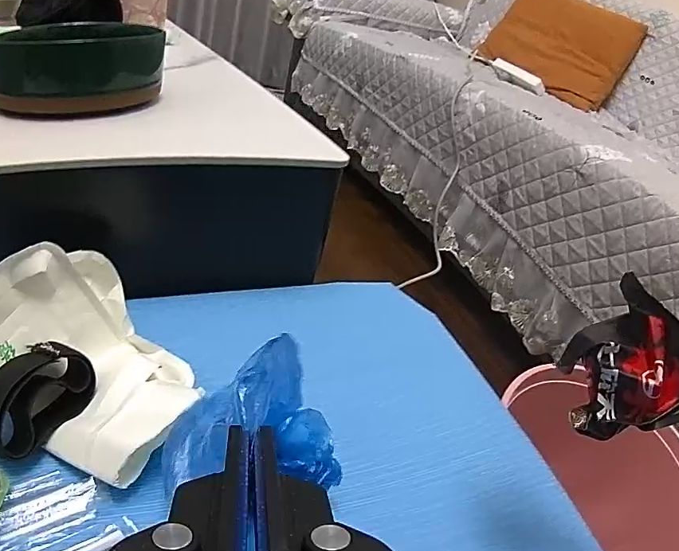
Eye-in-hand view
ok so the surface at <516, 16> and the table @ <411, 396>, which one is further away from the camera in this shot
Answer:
the surface at <516, 16>
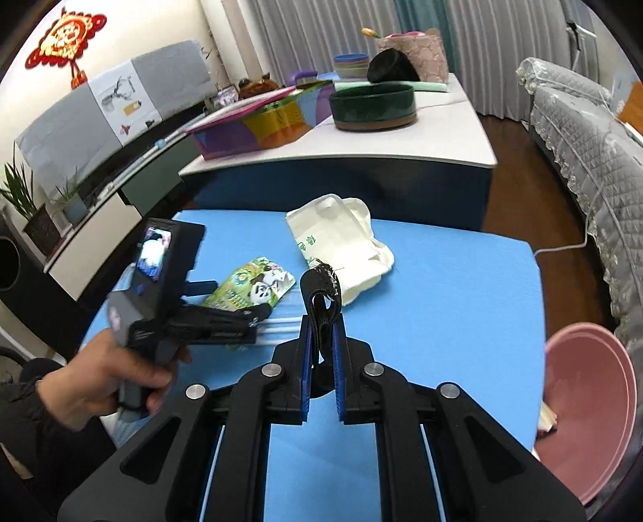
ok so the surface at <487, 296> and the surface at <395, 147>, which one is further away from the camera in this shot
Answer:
the surface at <395, 147>
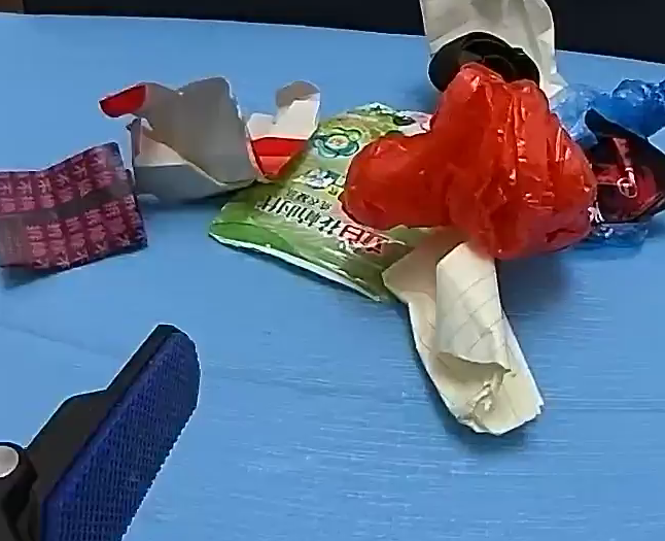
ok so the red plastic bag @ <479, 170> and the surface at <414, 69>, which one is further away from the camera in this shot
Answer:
the surface at <414, 69>
